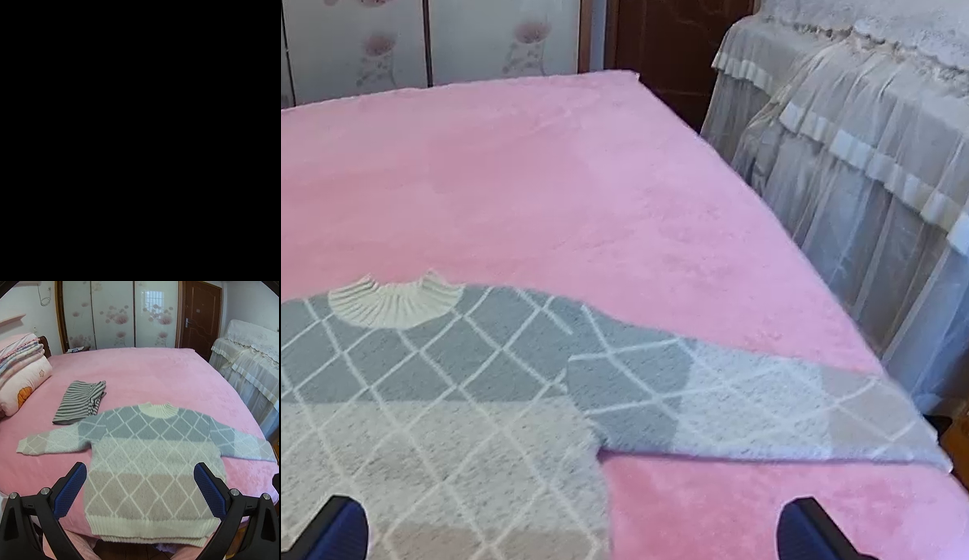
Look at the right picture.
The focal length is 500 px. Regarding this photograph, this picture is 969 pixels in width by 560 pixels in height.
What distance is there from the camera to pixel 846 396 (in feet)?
1.60

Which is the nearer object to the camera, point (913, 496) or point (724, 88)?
point (913, 496)

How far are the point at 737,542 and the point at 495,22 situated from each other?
2281 millimetres

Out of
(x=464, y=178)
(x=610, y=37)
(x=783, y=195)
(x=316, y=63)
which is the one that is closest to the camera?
(x=464, y=178)

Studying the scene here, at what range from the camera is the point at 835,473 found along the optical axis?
16.07 inches

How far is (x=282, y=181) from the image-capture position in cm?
88.4

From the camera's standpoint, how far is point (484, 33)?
2.04 m

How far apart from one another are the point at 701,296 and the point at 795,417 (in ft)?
0.67

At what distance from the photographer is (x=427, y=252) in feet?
2.14

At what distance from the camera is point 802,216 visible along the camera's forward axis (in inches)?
56.04

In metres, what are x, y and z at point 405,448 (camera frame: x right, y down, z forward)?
(-0.189, 0.143, 0.384)

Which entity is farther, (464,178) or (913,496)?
(464,178)

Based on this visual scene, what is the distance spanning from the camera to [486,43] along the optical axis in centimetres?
207.2

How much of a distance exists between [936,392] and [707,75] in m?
2.48

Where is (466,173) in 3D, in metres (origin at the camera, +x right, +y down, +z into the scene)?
(-0.290, -0.206, 0.891)

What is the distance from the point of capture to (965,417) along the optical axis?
957 millimetres

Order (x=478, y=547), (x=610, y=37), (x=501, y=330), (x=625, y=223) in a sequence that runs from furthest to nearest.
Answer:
(x=610, y=37), (x=625, y=223), (x=501, y=330), (x=478, y=547)

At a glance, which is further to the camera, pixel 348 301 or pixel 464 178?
pixel 464 178

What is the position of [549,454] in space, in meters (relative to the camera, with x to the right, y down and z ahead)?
(-0.063, 0.147, 0.399)

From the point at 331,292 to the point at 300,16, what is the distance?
209.4 cm

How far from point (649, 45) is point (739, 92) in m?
1.20

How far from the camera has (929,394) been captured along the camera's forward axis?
1.10 m

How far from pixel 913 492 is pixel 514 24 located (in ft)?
7.53
